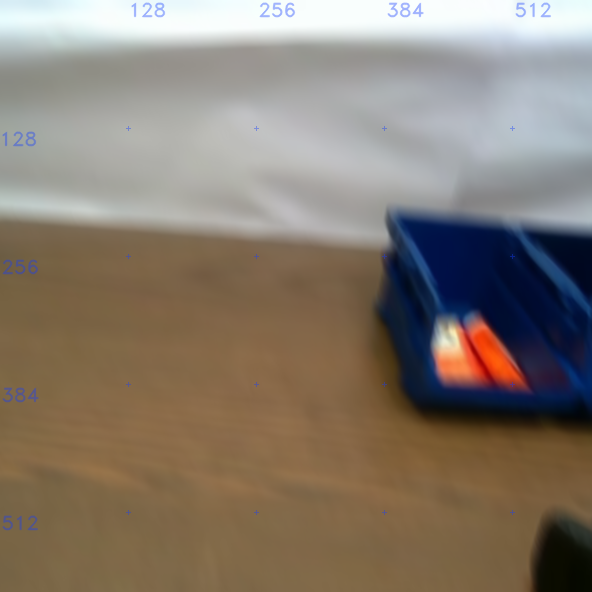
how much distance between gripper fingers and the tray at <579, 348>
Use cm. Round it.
From the end effector fingertips to the tray at <579, 348> it is 34 centimeters.

